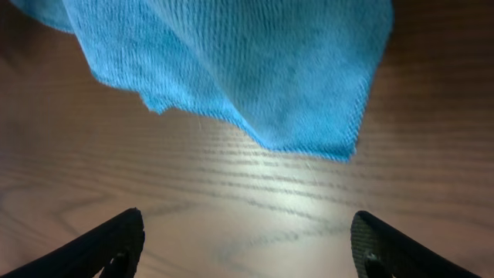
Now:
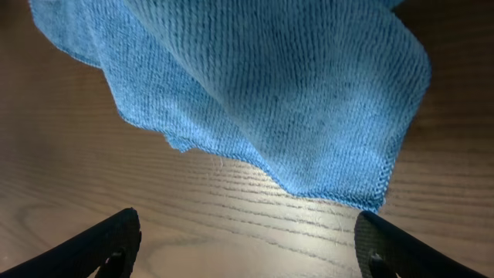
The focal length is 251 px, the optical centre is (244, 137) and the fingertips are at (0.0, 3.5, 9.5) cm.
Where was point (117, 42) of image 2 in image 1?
out of view
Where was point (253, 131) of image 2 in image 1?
[225, 77]
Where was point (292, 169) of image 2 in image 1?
[266, 119]
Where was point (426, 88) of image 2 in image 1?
[390, 33]
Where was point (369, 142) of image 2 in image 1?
[339, 93]
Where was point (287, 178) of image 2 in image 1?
[262, 131]
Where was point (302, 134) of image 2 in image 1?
[273, 81]
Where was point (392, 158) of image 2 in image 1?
[361, 108]
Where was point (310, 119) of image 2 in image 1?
[281, 65]
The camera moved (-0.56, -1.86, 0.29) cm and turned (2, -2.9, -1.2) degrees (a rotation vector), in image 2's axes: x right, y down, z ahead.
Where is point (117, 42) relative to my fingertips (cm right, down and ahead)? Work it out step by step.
Match in image 1: out of view, so can't triangulate
Depth ≈ 11.0 cm
Right of the camera = (x - centre x) × depth / focal length = (117 - 244) × 11.0 / 251 = -5.6 cm
Down from the camera = (y - centre y) × depth / focal length = (42 - 137) × 11.0 / 251 = -4.2 cm
From the fingertips = (right, down, depth) - fingertips = (-5.6, -4.2, 11.0) - (0.0, 3.5, 9.5) = (-5.6, -7.7, 1.5) cm
If I closed now, would that point be between the fingertips? no
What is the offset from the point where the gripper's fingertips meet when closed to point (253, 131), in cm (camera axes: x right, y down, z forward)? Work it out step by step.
Match in image 1: (225, 77)
Lens distortion: small
Corrected for the turn = (225, 77) rotated by (-2, 2.9, 1.2) degrees = (239, 86)
Disparity in y = 86 - 131 = -45 px
Pixels from centre = 86 - 137 = -51 px
Depth = (focal length × move down - pixels from centre × move ahead) / disparity = (251 × (-1.86) - (-51) × 0.29) / (-45) = (-466.86 - (-14.79)) / (-45) = -452.07 / (-45) = 10.0 cm
Right of the camera = (x - centre x) × depth / focal length = (253 - 244) × 10.0 / 251 = 0.4 cm
Down from the camera = (y - centre y) × depth / focal length = (131 - 137) × 10.0 / 251 = -0.2 cm
From the fingertips = (right, down, depth) - fingertips = (0.4, -0.2, 10.0) - (0.0, 3.5, 9.5) = (0.4, -3.7, 0.5) cm
If I closed now, would that point be between the fingertips? no
